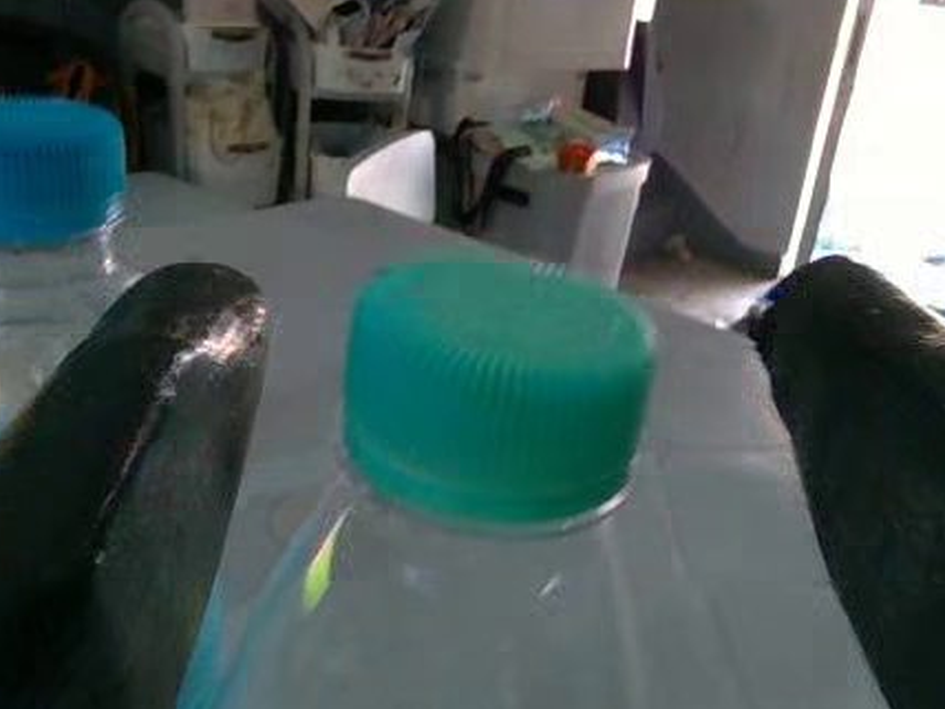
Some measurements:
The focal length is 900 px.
The teal cap width?
(A) 1.8 centimetres
(B) 3.0 centimetres
(B) 3.0 centimetres
the depth at the teal cap?
(A) 20.9 centimetres
(B) 7.9 centimetres
(C) 12.8 centimetres
(B) 7.9 centimetres
